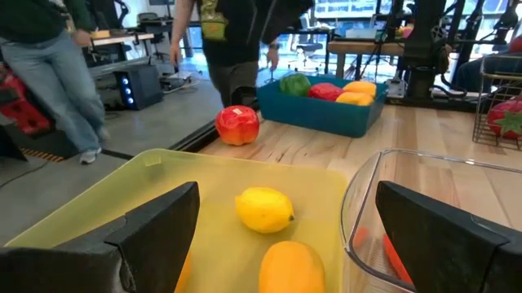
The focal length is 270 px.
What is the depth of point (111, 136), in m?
2.642
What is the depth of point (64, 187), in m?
1.861
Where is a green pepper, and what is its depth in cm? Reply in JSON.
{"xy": [294, 84], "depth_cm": 60.7}
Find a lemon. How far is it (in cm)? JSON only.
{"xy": [263, 206], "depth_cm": 27.5}
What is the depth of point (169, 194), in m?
0.093
